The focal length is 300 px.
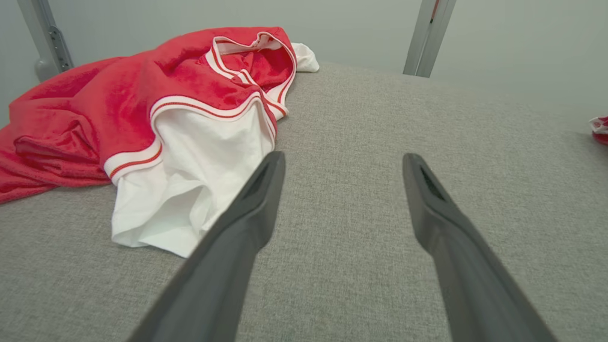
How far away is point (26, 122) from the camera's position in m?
0.224

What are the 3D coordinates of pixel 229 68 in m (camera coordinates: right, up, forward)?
(-0.084, 0.116, 0.331)

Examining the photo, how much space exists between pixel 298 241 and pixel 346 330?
6.1 cm

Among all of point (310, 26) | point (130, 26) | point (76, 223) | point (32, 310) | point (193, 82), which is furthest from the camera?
point (130, 26)

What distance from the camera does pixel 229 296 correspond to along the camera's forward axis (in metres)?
0.070

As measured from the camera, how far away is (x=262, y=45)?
0.372m

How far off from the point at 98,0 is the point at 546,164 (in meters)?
1.035

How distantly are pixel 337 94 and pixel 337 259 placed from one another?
0.722 feet

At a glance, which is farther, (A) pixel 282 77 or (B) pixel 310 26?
(B) pixel 310 26

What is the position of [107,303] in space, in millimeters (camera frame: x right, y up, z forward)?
(-108, -73, 176)

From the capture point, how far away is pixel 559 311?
0.572 ft

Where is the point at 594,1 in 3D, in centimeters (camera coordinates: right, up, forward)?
(64.8, 37.7, 54.0)

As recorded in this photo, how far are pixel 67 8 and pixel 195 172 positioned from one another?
93.8 cm

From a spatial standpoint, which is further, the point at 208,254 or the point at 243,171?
the point at 243,171

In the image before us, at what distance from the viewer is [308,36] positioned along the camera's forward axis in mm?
729

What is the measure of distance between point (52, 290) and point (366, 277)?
7.18 inches

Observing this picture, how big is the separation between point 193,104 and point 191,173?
5.3 centimetres

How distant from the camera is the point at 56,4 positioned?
0.803 m

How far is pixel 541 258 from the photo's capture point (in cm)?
19.8

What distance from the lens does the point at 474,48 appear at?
2.173 ft

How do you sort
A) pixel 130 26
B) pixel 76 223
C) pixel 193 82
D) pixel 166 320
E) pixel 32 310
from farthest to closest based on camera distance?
pixel 130 26
pixel 193 82
pixel 76 223
pixel 32 310
pixel 166 320

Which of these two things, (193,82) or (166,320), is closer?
(166,320)

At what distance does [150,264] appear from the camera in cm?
19.2
